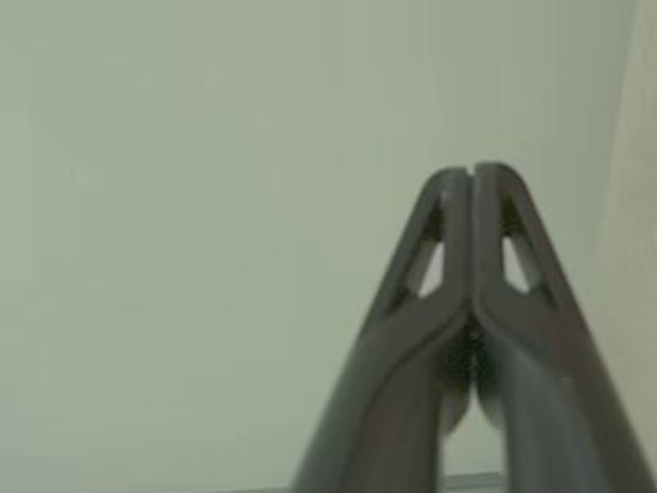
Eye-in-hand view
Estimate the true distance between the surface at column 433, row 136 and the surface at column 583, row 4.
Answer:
20.9 centimetres
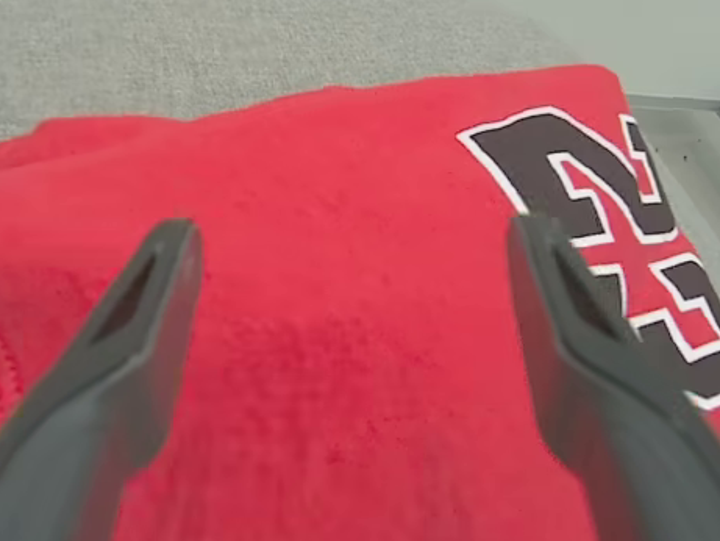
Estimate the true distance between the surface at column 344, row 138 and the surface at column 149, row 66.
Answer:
12.3 centimetres
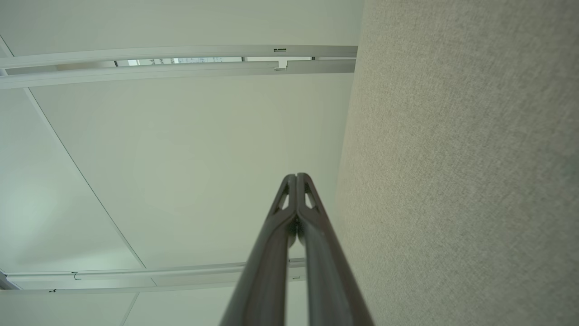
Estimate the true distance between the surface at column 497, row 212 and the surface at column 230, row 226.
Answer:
101.4 centimetres
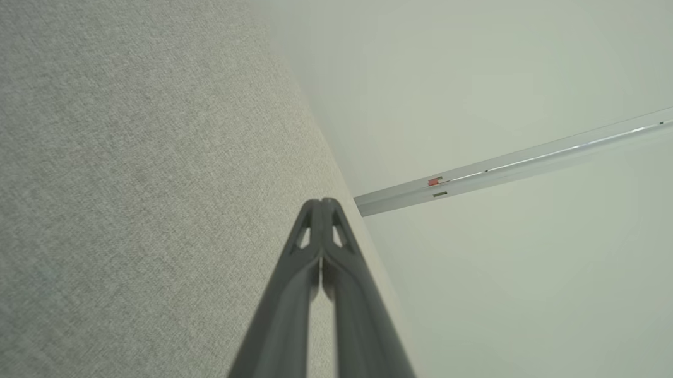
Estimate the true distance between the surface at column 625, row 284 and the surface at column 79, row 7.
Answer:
117.9 centimetres
